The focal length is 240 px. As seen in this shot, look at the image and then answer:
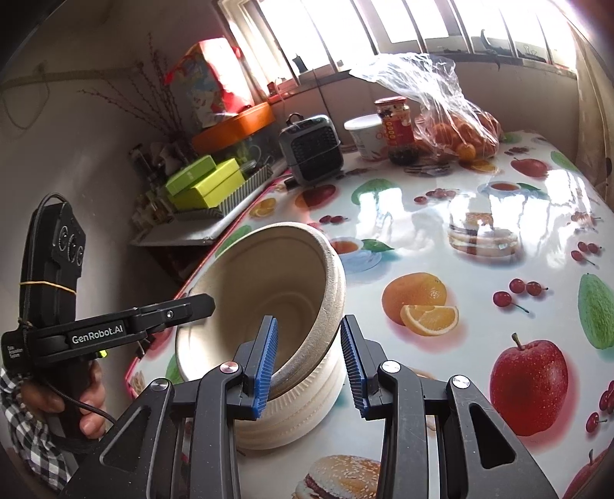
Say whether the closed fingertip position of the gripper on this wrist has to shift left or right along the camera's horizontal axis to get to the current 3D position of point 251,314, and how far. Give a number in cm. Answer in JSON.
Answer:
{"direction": "left", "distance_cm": 4.6}

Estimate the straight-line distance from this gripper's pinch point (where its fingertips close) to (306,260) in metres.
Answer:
0.047

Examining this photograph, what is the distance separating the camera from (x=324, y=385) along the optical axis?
0.152 meters

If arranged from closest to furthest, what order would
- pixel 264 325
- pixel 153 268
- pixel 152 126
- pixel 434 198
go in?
pixel 264 325 → pixel 434 198 → pixel 152 126 → pixel 153 268

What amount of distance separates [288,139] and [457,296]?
38.5 centimetres

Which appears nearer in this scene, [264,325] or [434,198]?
[264,325]

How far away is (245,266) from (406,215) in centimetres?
22.6

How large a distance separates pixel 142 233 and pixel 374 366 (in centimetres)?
111.3

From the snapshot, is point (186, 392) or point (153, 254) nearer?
point (186, 392)

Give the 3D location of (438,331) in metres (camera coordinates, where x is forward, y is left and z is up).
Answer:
(0.173, -0.113, -0.060)

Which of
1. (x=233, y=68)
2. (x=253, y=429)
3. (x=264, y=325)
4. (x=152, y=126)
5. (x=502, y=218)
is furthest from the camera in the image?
(x=152, y=126)

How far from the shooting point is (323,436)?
147 millimetres

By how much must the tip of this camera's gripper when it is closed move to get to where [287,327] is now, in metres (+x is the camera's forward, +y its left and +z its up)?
(0.036, 0.015, -0.011)

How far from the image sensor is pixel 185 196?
1.960 feet

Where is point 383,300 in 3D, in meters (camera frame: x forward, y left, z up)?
(0.220, -0.075, -0.039)

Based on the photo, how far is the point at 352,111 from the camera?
612 millimetres

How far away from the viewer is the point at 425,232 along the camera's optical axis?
0.857 feet

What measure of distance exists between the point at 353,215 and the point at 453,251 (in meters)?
0.160

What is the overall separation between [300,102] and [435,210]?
2.011 feet

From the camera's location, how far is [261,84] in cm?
66.8

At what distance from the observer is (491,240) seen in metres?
0.209

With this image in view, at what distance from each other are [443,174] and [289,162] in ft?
0.963

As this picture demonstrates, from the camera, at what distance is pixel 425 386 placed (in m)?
0.067

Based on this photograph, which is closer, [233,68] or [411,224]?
[411,224]

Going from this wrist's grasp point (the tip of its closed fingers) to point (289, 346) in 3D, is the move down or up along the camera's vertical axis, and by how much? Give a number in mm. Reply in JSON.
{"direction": "down", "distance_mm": 23}

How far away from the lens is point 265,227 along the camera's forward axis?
177 mm

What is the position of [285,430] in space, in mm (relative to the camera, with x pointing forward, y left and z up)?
(143, 15, -126)
